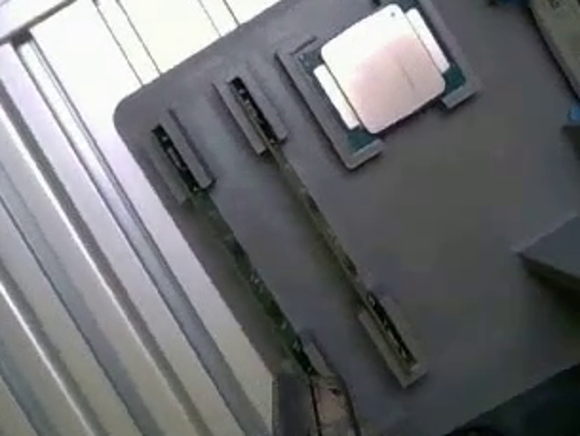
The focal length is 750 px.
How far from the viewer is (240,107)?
290mm

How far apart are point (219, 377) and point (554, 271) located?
0.482 feet

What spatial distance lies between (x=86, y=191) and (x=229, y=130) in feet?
0.223

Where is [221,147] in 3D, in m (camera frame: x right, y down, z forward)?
(-0.029, -0.030, 0.316)

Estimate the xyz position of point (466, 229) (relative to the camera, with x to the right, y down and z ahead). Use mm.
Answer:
(75, 5, 324)

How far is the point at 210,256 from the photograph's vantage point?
32.3 cm

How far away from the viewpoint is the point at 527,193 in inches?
12.76

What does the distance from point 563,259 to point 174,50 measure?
179mm

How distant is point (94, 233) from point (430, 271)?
146mm

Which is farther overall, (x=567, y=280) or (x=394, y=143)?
(x=394, y=143)

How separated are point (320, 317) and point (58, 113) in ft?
0.471

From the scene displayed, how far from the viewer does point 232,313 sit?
32.6cm

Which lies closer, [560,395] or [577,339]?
[560,395]

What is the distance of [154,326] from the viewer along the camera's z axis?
0.328m

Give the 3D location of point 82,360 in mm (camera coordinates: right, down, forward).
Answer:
(-91, 63, 328)

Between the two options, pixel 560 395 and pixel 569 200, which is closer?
pixel 560 395

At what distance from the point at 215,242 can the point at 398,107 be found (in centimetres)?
9.5

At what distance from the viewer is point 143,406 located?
0.331 metres

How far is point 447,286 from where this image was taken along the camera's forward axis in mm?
325

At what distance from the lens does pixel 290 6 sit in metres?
0.313

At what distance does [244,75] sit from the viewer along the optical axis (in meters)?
0.290
